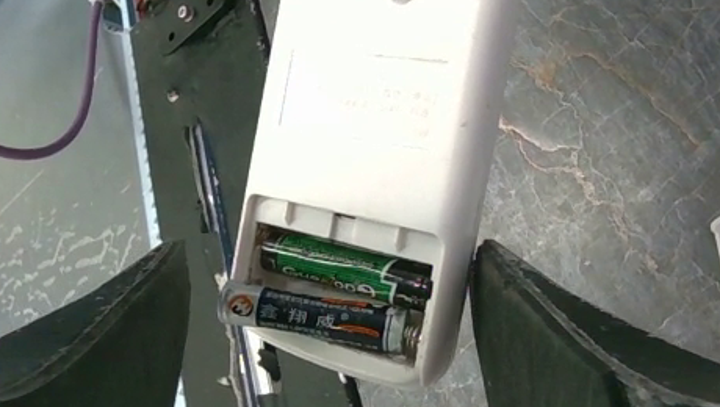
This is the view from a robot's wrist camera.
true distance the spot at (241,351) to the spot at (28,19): 415 mm
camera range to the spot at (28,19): 596 mm
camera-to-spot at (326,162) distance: 147 mm
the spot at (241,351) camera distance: 362 mm
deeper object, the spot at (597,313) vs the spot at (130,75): the spot at (130,75)
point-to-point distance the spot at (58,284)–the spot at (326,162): 411 mm
